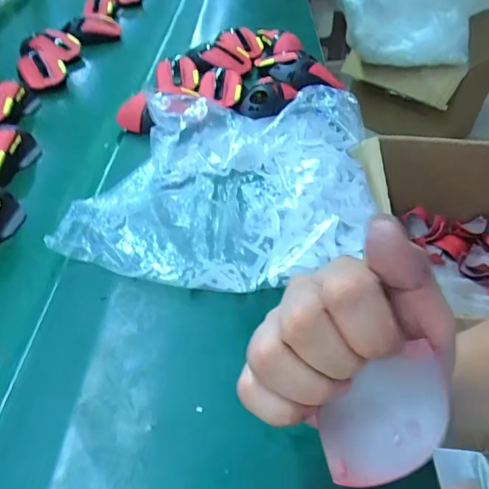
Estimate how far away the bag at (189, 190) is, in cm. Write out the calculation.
Opposite edges: (45, 238), (365, 226)
True size ≈ 36.1 cm
Size in pixels = sqrt((365 - 45)^2 + (238 - 226)^2) = 320 px
Focal length ≈ 430 px
Distance from the camera = focal length * true size / size in pixels = 430 * 36.1 / 320 = 48.5 cm
